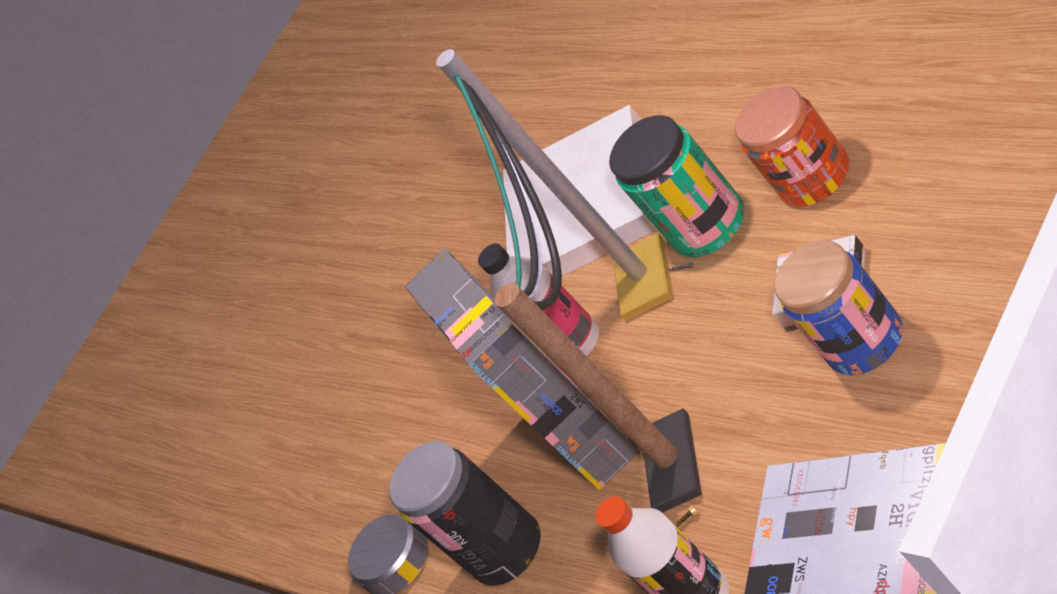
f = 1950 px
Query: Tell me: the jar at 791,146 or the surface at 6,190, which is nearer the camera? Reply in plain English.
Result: Between the jar at 791,146 and the surface at 6,190, the one more in the foreground is the jar at 791,146.
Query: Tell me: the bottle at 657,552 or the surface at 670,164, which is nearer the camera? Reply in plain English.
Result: Between the bottle at 657,552 and the surface at 670,164, the one more in the foreground is the bottle at 657,552.
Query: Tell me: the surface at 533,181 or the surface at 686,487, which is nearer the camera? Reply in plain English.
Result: Between the surface at 533,181 and the surface at 686,487, the one more in the foreground is the surface at 686,487.
